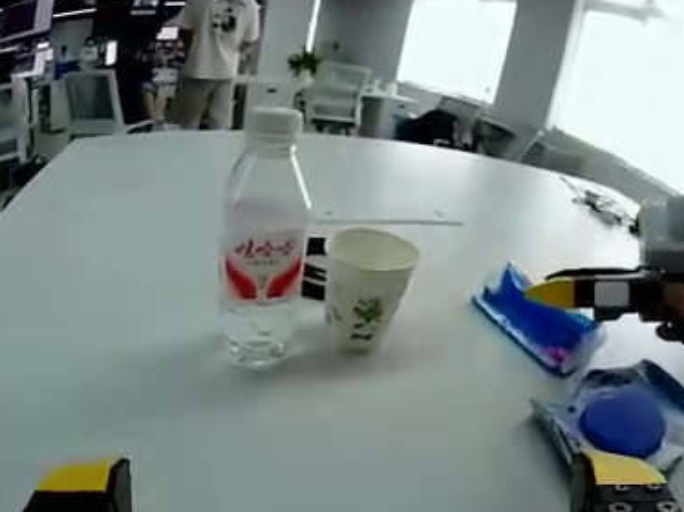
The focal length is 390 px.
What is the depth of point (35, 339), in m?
0.244
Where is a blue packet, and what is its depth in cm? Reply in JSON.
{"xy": [534, 319], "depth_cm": 36.1}
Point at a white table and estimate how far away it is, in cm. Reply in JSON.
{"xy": [83, 395], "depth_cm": 21.7}
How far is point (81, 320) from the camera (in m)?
0.274
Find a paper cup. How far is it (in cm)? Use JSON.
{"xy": [368, 286], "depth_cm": 26.7}
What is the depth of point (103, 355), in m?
0.251
